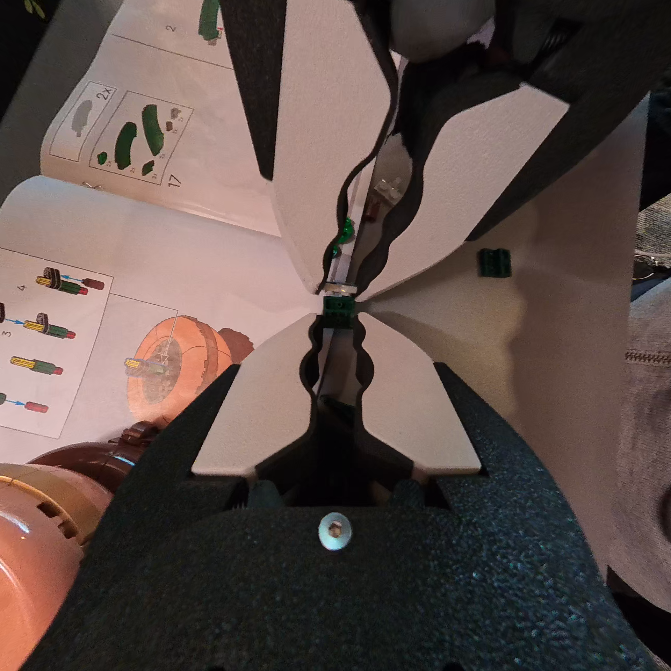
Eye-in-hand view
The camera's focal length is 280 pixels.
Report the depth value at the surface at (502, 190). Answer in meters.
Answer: That's 0.08 meters.
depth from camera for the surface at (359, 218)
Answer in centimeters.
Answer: Depth: 16 centimeters.
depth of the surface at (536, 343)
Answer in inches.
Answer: About 6 inches.
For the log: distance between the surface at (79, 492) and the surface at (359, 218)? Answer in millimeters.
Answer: Around 165 millimeters, point to point.
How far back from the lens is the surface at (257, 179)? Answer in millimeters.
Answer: Around 163 millimeters.
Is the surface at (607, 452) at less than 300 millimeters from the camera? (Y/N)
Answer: Y
